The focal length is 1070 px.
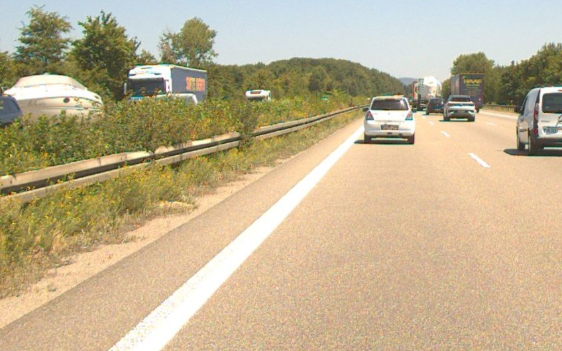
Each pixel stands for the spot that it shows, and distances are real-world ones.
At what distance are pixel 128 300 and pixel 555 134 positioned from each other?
2067 cm

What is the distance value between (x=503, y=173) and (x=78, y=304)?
14752 mm

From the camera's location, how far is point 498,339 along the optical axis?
22.5 ft

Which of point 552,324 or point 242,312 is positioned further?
point 242,312

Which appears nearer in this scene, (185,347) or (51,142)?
(185,347)

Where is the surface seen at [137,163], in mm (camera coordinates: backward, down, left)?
(-15470, -168, 1991)

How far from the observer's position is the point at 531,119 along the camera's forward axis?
2899 cm

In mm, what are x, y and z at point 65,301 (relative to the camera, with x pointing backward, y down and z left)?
(-8354, 888, 1586)

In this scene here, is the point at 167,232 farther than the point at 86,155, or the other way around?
the point at 86,155

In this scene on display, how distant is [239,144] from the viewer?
23.5 meters

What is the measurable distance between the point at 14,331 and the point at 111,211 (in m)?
5.56

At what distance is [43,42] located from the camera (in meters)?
81.3

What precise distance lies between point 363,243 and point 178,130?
670 centimetres

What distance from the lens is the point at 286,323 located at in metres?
7.41

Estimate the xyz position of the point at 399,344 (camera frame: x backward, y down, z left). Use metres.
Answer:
(-6.67, 1.00, -0.74)

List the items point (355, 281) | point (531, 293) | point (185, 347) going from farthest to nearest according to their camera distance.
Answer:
1. point (355, 281)
2. point (531, 293)
3. point (185, 347)

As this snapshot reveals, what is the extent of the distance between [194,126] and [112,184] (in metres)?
4.42

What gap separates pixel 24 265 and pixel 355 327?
11.7ft

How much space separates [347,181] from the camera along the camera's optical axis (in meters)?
19.3

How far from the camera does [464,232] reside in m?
12.3

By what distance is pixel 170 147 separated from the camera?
17.1m

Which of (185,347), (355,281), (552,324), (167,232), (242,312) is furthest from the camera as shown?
(167,232)

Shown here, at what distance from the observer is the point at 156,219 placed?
13783mm
